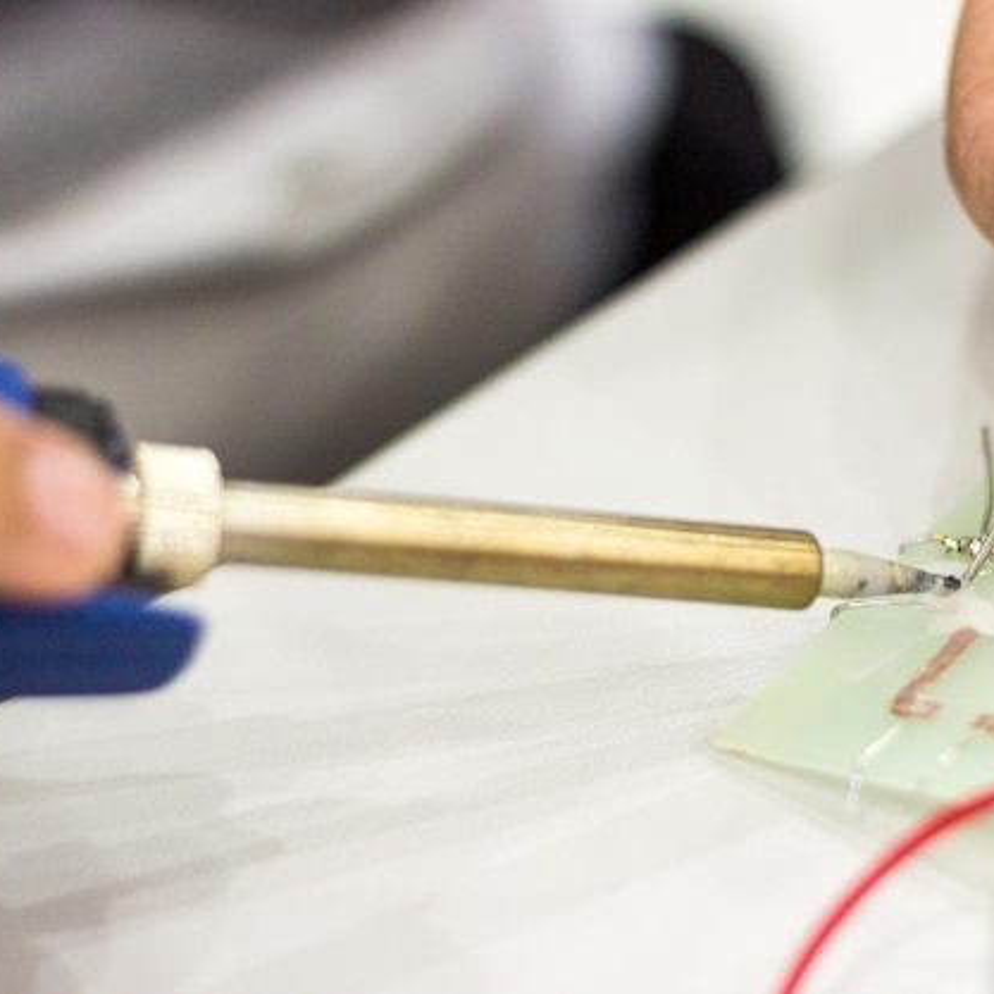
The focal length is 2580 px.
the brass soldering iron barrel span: 6.5cm
